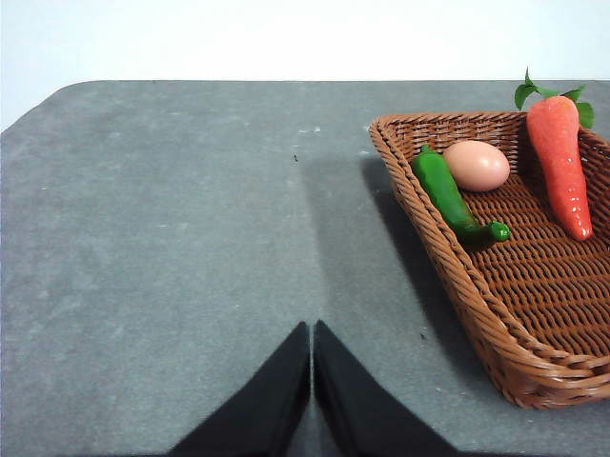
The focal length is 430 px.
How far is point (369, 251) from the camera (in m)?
0.336
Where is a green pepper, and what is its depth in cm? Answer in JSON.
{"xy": [448, 190], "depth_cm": 33.9}
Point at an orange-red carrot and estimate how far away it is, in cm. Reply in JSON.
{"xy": [562, 162], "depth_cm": 35.6}
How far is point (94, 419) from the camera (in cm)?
21.8
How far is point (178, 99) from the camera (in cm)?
61.1
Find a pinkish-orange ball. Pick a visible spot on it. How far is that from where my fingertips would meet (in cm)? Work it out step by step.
Where the fingertips would meet: at (315, 332), depth ≈ 12.3 cm
Pinkish-orange ball: at (477, 164), depth ≈ 36.7 cm
Forward = object depth − fingertip depth = 36.7 − 12.3 = 24.4 cm
Right of the fingertips ≈ 13.8 cm
Down from the fingertips ≈ -8.5 cm
Distance = √(forward² + right² + down²) = √(24.4² + 13.8² + (-8.5)²) = 29.3 cm
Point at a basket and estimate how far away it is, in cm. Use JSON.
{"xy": [477, 286], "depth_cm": 21.6}
